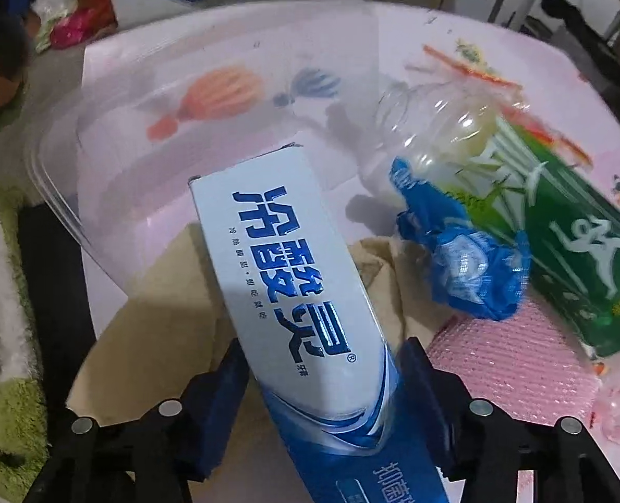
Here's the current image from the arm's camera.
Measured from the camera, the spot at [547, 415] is 0.115 m away.
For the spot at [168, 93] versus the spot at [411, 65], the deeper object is the spot at [411, 65].
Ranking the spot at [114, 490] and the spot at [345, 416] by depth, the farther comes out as the spot at [345, 416].
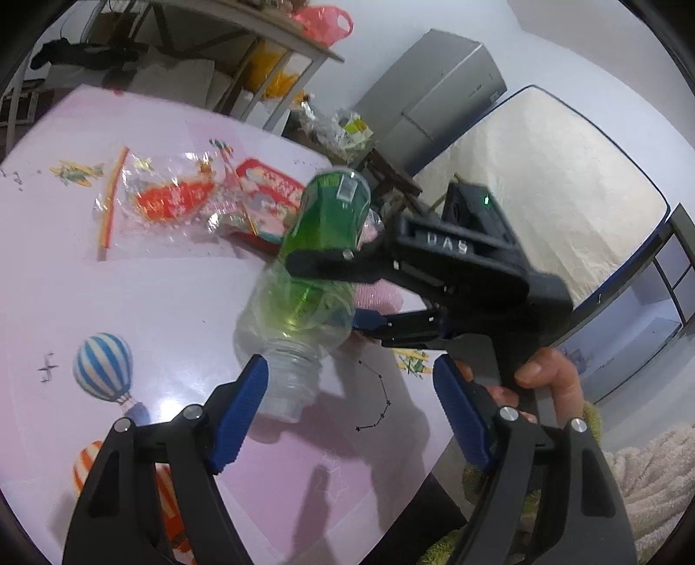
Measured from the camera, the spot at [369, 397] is 0.209 m away.
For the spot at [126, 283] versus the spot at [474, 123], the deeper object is the spot at [474, 123].
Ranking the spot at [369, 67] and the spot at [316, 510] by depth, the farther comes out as the spot at [369, 67].
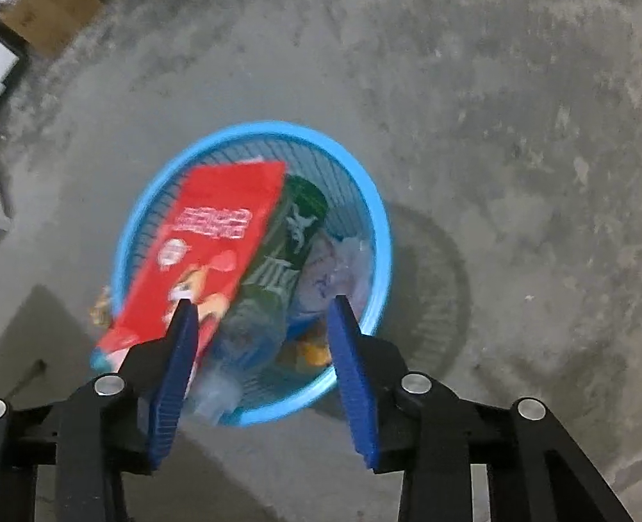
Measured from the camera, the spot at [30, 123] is 0.912 m away.
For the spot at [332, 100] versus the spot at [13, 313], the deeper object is the spot at [13, 313].
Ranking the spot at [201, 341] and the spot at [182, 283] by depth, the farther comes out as the spot at [182, 283].
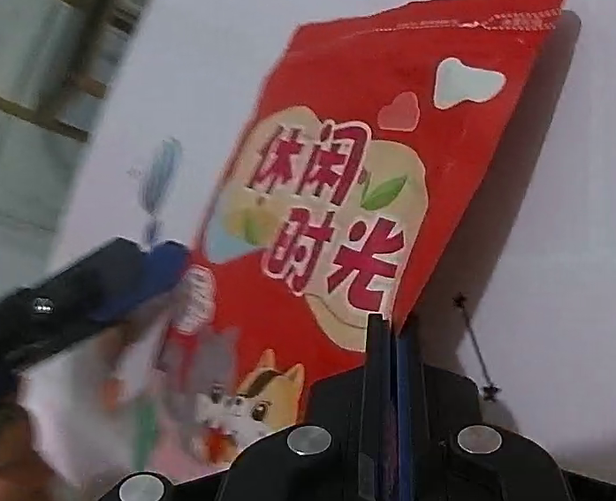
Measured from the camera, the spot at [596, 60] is 0.118 m away.
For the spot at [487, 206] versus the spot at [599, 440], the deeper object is the spot at [487, 206].
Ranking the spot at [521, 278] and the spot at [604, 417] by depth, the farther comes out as the spot at [521, 278].
